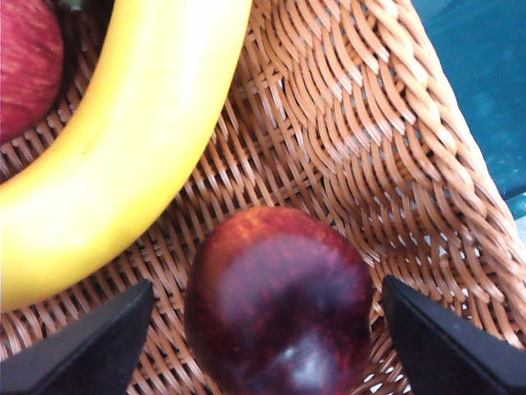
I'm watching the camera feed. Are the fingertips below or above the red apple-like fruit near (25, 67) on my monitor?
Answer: In the shot, the fingertips are below the red apple-like fruit near (25, 67).
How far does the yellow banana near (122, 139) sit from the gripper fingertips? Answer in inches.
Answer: I'd put it at 2.6 inches.
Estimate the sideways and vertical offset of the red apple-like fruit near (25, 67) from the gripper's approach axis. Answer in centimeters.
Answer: Go 7.3 centimeters left and 6.8 centimeters up.
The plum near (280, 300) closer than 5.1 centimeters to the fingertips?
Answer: Yes
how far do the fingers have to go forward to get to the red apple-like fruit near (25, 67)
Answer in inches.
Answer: Looks like 0.5 inches.
